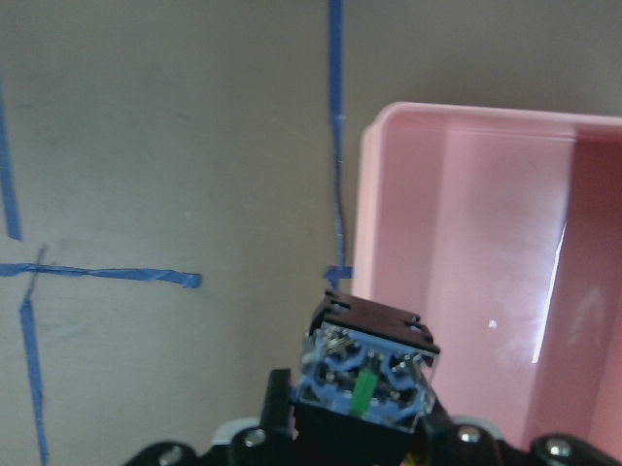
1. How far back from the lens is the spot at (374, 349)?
About 0.12 m
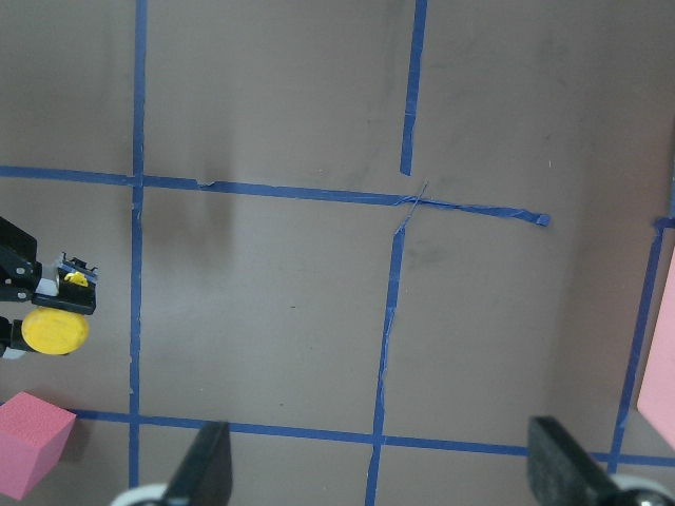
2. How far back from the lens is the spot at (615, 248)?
About 0.45 m
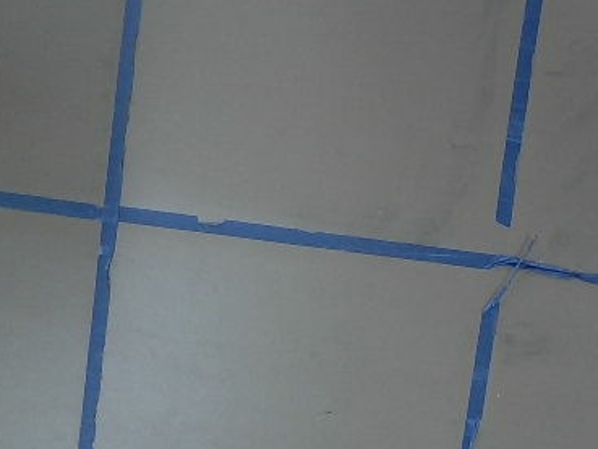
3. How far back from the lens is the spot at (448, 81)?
About 0.46 m
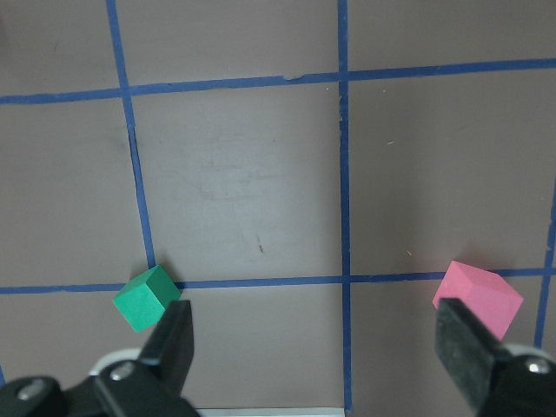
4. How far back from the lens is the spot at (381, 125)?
About 0.45 m
